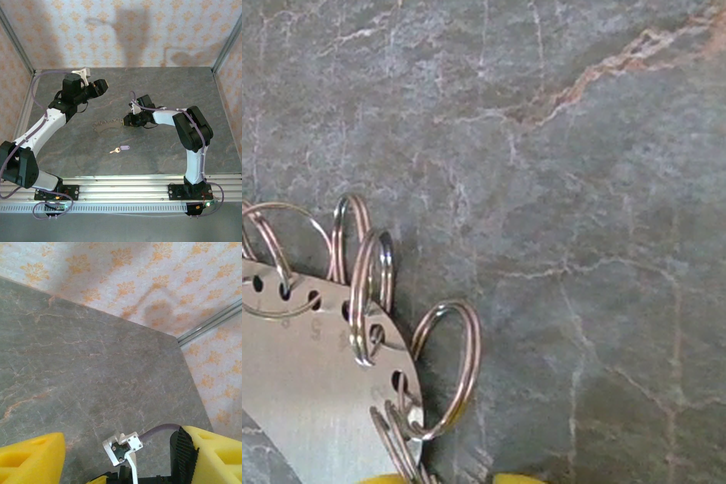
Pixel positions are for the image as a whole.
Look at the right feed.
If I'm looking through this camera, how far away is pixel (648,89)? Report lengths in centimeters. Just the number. 8.2
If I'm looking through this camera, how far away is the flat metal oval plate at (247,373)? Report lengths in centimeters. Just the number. 13.5
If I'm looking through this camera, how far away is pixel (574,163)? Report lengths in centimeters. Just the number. 8.8
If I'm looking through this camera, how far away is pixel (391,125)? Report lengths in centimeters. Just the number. 11.0
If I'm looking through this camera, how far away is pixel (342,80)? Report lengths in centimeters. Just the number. 11.9
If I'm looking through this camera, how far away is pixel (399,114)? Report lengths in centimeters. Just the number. 10.9
